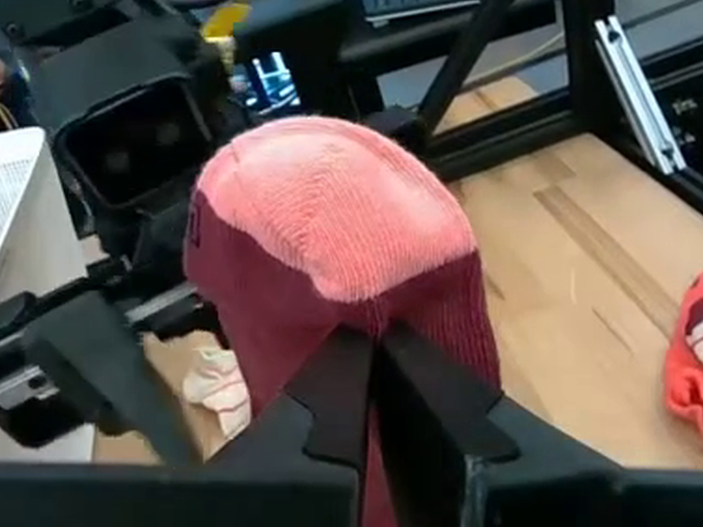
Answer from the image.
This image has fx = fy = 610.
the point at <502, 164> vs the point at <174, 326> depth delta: 43.0 cm
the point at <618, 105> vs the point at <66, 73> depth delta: 42.0 cm
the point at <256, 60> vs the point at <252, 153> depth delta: 70.7 cm
